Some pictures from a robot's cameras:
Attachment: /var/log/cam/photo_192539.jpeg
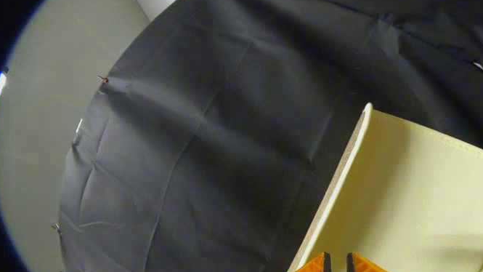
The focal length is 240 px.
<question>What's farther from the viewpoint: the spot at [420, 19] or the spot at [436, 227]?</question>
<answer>The spot at [420, 19]</answer>
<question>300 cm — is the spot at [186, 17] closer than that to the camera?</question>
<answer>Yes</answer>
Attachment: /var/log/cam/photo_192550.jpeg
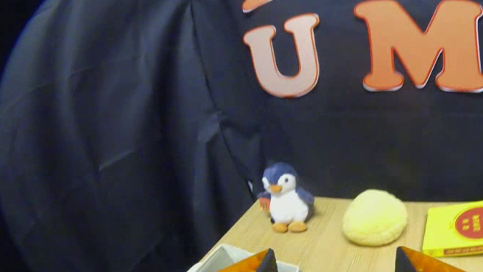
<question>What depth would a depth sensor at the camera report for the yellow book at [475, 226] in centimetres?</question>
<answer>29.9 cm</answer>
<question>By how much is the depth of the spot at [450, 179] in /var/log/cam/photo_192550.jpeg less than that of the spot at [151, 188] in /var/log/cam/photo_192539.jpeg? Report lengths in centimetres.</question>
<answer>38.1 cm</answer>
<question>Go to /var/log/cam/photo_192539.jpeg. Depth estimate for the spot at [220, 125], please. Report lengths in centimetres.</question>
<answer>85.2 cm</answer>
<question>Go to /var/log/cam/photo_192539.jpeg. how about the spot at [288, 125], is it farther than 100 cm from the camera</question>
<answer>No</answer>
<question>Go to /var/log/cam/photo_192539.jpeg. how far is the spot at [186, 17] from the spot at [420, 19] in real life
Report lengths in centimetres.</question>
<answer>107.2 cm</answer>
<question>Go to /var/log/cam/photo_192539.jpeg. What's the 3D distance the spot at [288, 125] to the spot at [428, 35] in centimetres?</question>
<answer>59.9 cm</answer>
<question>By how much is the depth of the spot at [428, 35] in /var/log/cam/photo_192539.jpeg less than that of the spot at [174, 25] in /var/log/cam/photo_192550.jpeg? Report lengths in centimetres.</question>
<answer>54.9 cm</answer>
